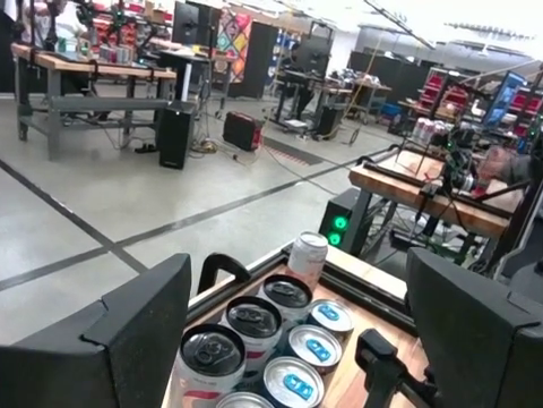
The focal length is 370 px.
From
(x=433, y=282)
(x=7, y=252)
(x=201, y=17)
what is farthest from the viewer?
(x=201, y=17)

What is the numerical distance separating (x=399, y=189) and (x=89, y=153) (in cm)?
307.8

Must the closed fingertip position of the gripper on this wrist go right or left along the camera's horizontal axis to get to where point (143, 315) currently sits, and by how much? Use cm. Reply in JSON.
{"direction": "left", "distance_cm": 3.1}

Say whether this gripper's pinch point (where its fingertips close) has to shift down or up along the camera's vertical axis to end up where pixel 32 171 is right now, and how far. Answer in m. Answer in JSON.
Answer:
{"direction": "up", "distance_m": 0.287}

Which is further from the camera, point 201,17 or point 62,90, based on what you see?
point 201,17

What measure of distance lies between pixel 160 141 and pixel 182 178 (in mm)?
489

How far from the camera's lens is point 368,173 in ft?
5.893

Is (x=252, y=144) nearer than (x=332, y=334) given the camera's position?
No

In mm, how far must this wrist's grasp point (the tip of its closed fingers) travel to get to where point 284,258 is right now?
724

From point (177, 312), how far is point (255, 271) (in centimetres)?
66.0

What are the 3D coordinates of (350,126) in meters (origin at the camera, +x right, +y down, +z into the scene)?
(1.323, -1.311, 6.276)

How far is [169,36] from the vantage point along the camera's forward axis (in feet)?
14.416

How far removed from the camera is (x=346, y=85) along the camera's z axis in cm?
569.4

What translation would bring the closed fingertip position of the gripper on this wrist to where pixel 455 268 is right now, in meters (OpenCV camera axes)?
(0.040, -0.004, -0.018)

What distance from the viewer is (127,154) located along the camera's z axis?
3794 mm

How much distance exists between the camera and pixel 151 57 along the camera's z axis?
3.968m

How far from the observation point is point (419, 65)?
5503 mm

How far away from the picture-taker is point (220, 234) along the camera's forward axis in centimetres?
273.2

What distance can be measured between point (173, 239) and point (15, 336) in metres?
1.146

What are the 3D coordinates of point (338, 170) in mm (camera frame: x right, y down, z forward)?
(898, -448, 4981)

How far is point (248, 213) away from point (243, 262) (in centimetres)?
77.1

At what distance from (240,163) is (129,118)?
4.342ft

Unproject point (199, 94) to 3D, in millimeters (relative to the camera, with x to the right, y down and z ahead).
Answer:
(-961, -1452, 4847)

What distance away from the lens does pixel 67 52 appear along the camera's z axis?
316.8 cm

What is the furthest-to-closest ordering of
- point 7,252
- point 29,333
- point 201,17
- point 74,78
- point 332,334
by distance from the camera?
point 201,17, point 74,78, point 7,252, point 29,333, point 332,334

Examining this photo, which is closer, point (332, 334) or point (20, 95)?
point (332, 334)

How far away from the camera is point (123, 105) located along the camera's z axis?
3537 mm
